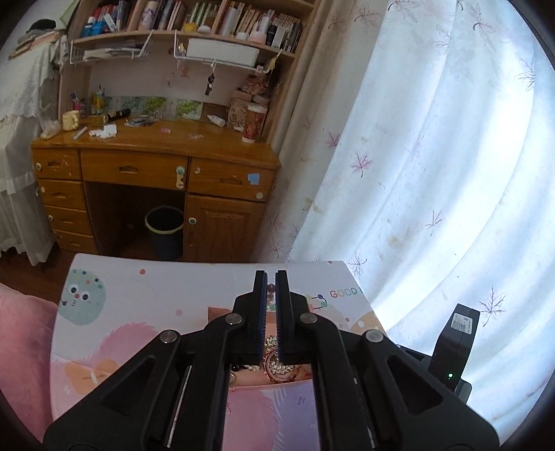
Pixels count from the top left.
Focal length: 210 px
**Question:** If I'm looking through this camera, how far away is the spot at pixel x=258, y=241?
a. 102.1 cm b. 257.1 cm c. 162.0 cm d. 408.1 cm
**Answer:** a. 102.1 cm

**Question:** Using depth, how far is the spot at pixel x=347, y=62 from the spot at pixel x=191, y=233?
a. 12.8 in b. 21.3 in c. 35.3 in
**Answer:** c. 35.3 in

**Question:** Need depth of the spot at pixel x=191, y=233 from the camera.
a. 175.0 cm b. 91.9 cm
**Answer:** b. 91.9 cm

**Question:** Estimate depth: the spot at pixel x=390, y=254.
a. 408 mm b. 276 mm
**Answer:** a. 408 mm

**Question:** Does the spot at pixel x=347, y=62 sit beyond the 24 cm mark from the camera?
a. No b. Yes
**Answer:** b. Yes

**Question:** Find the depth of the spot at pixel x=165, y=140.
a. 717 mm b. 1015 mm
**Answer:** a. 717 mm

